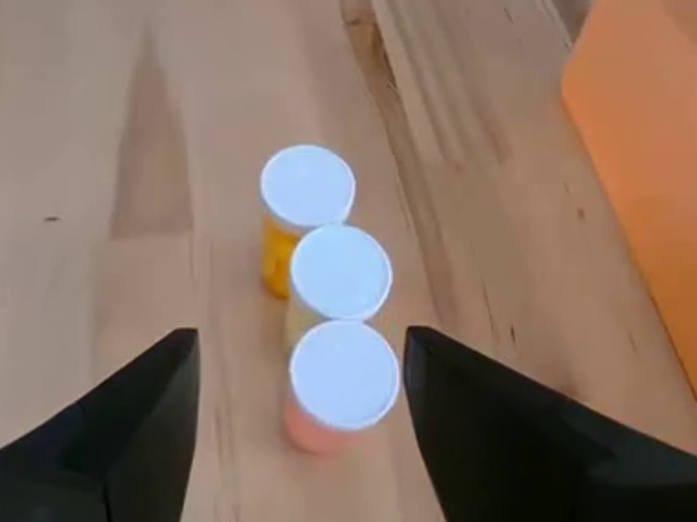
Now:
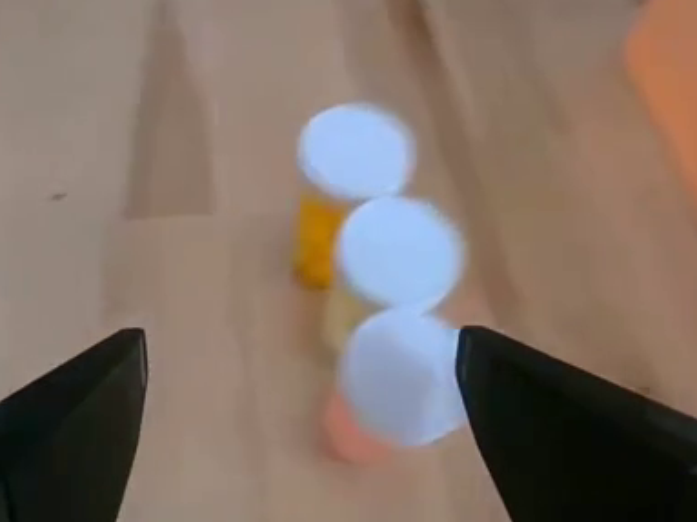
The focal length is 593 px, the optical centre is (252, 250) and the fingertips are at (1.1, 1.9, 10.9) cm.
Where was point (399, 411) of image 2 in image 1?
[338, 405]
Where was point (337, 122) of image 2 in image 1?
[291, 163]
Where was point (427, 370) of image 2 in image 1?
[366, 371]
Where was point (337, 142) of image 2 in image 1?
[290, 180]
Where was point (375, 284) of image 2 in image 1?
[319, 300]
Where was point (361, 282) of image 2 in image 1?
[307, 299]
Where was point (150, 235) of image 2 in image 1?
[133, 254]
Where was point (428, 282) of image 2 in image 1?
[364, 298]
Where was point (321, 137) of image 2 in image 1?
[275, 176]
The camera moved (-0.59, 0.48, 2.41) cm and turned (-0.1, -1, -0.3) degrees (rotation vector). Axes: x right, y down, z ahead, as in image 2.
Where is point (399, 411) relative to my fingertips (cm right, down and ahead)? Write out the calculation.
Match in image 1: (338, 405)
Lens distortion: small
Without the rotation = (338, 405) rotated by (0.1, 1, 0.3) degrees = (348, 405)
Parallax in x = 348 − 399 = -51 px
Pixels from centre = 348 − 252 = 96 px
Depth = (focal length × move right − pixels from centre × move ahead) ÷ parallax = (593 × (-0.59) − 96 × 2.41) ÷ (-51) = (-349.87 − 231.36) ÷ (-51) = -581.23 ÷ (-51) = 11.4 cm
Right of the camera = (x − centre x) × depth ÷ focal length = (399 − 252) × 11.4 ÷ 593 = 2.8 cm
Down from the camera = (y − centre y) × depth ÷ focal length = (411 − 250) × 11.4 ÷ 593 = 3.1 cm
From the fingertips = (right, down, depth) − fingertips = (2.8, 3.1, 11.4) − (1.1, 1.9, 10.9) = (1.7, 1.2, 0.5) cm
Between the fingers? maybe
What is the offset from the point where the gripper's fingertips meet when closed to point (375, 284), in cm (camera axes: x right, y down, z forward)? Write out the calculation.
Match in image 1: (319, 300)
Lens distortion: small
Without the rotation = (319, 300) rotated by (0.1, 1, 0.3) degrees = (329, 299)
Parallax in x = 329 − 375 = -46 px
Pixels from centre = 329 − 252 = 77 px
Depth = (focal length × move right − pixels from centre × move ahead) ÷ parallax = (593 × (-0.59) − 77 × 2.41) ÷ (-46) = (-349.87 − 185.57) ÷ (-46) = -535.44 ÷ (-46) = 11.6 cm
Right of the camera = (x − centre x) × depth ÷ focal length = (375 − 252) × 11.6 ÷ 593 = 2.4 cm
Down from the camera = (y − centre y) × depth ÷ focal length = (284 − 250) × 11.6 ÷ 593 = 0.7 cm
From the fingertips = (right, down, depth) − fingertips = (2.4, 0.7, 11.6) − (1.1, 1.9, 10.9) = (1.3, -1.2, 0.7) cm
Between the fingers? maybe
